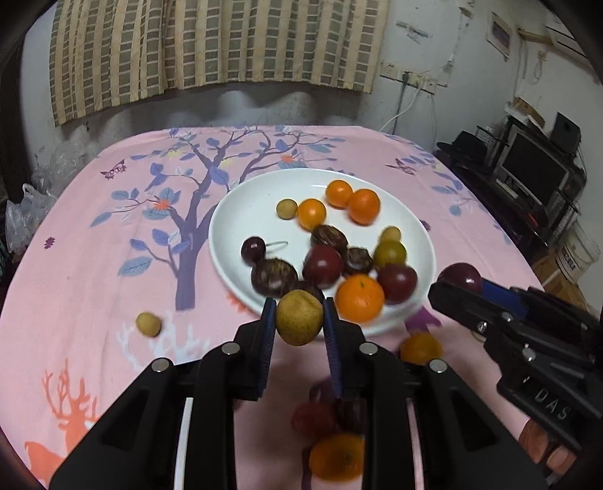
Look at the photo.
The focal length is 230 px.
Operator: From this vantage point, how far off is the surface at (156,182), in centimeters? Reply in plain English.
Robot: From the lens, the surface at (156,182) is about 32.3 cm away.
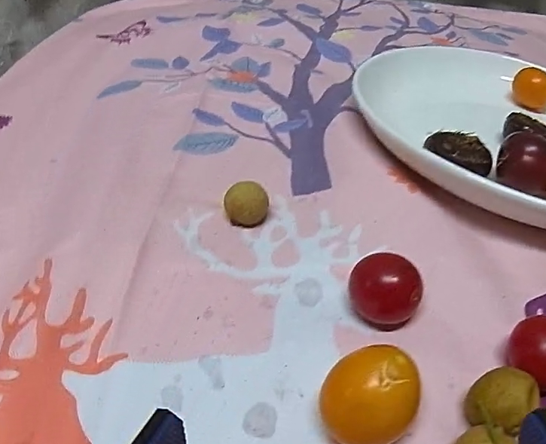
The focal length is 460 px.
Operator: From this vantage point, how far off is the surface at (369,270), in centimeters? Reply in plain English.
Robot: From the lens, the surface at (369,270) is about 18.8 cm away.
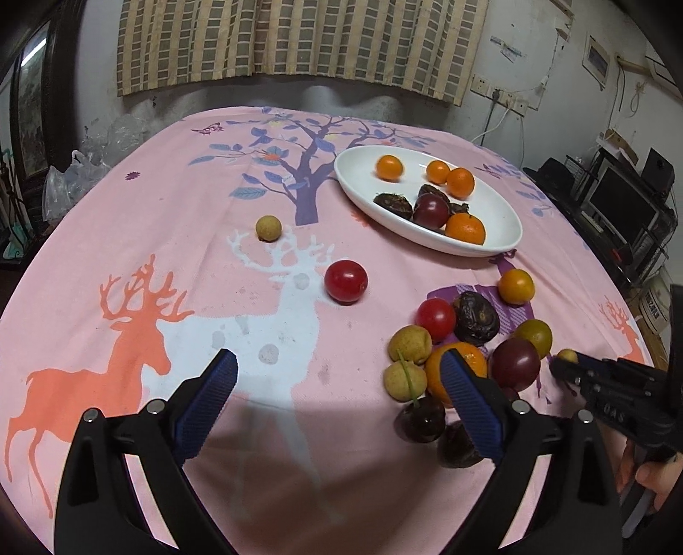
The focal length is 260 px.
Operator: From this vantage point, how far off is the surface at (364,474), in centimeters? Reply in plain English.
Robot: From the lens, the surface at (364,474) is about 11.5 cm away.
